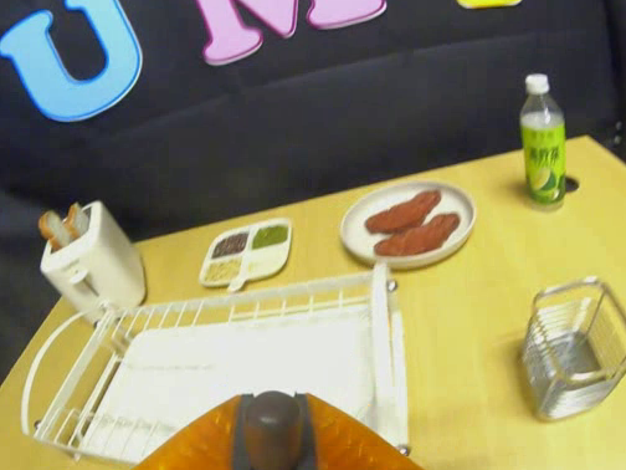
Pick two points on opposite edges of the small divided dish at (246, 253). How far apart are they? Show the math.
True size ≈ 16.2 cm
Edge pixels: (200, 270), (291, 243)
Size in pixels = √((291 − 200)² + (270 − 243)²) = 95 px
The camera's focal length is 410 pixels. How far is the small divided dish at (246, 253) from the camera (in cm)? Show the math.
Distance from the camera = focal length × true size / size in pixels = 410 × 16.2 / 95 = 69.9 cm
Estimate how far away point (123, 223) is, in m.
0.907
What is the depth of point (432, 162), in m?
0.789
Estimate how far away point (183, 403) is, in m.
0.439
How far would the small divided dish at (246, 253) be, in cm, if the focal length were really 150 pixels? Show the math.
Distance from the camera = focal length × true size / size in pixels = 150 × 16.2 / 95 = 25.6 cm
